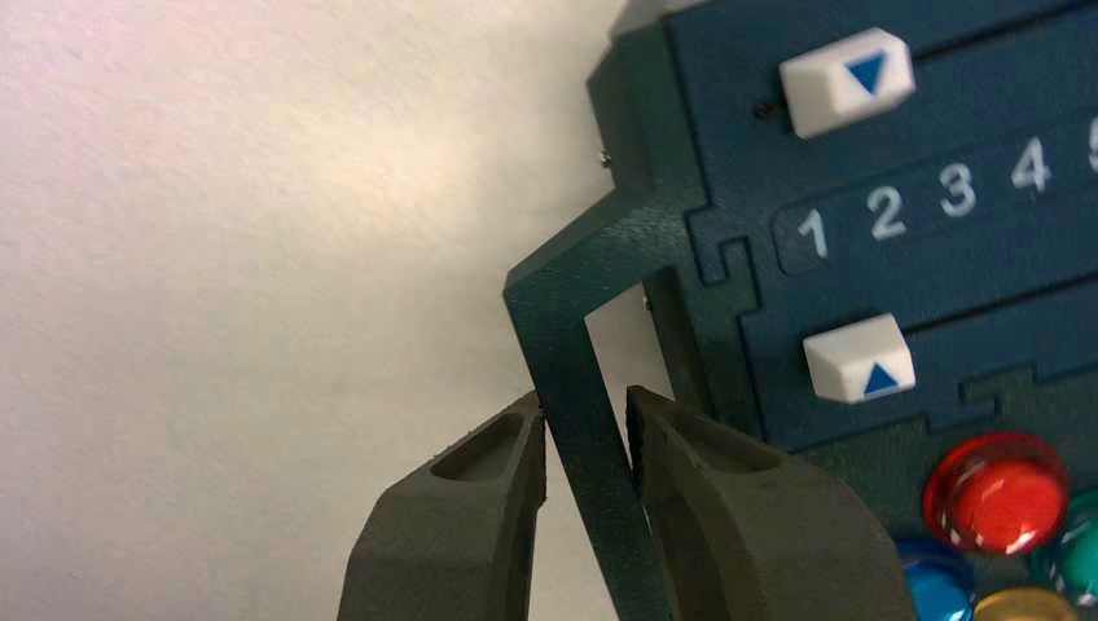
Width of the top switch at (848, 80) greater than 2.6 cm? True or false?

False

How far off is the white label at (886, 201) from whoever took this picture?

11.4 cm

What's the 3D distance the top switch at (848, 80) to the white label at (886, 201)?

2.9 cm

